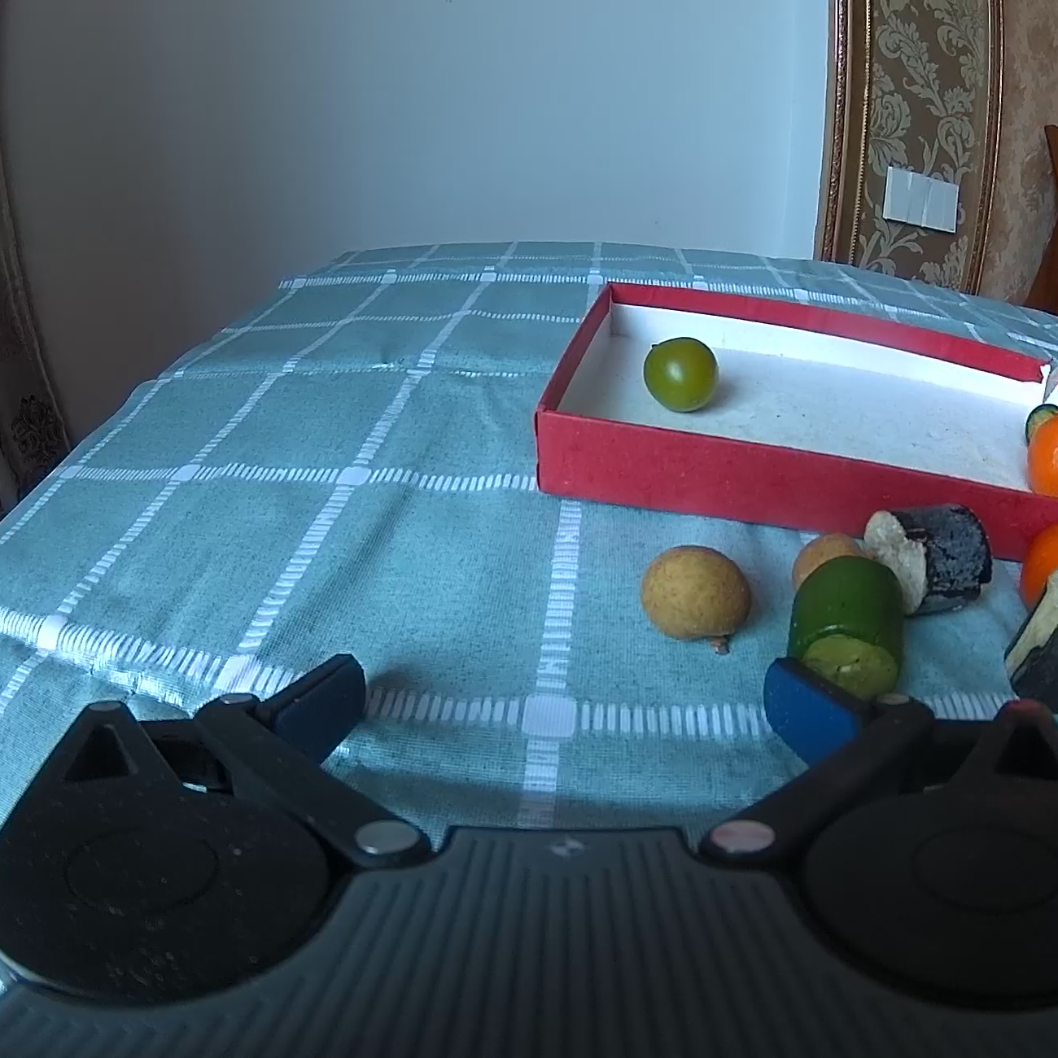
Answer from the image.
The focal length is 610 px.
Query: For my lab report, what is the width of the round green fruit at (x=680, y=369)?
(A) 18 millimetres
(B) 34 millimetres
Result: B
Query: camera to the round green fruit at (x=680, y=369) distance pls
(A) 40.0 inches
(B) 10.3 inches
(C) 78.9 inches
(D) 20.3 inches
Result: B
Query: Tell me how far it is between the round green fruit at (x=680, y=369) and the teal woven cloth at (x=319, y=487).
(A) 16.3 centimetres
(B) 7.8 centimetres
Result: A
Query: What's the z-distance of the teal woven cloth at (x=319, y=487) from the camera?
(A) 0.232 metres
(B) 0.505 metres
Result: A
